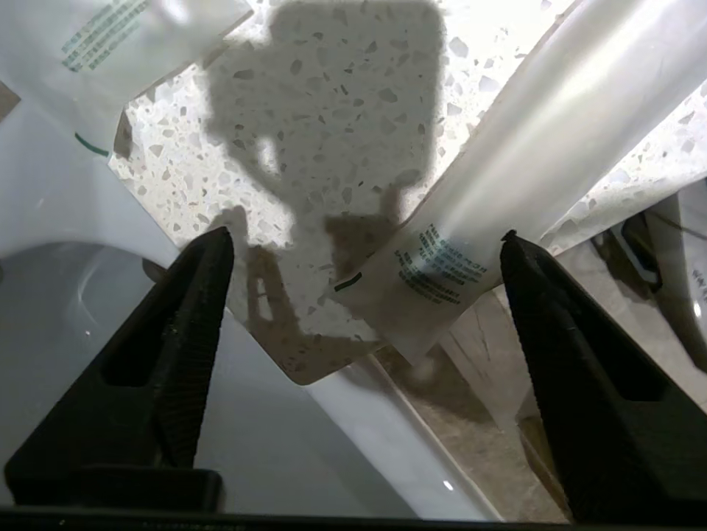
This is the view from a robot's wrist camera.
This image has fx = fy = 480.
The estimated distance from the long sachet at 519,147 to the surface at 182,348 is 9.6 centimetres.
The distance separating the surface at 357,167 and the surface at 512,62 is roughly 4.8 centimetres.
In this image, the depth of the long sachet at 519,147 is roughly 12.6 centimetres.
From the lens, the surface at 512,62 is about 12.6 centimetres away.
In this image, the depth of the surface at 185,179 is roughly 14.6 centimetres.
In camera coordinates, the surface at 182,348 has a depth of 8.1 centimetres.
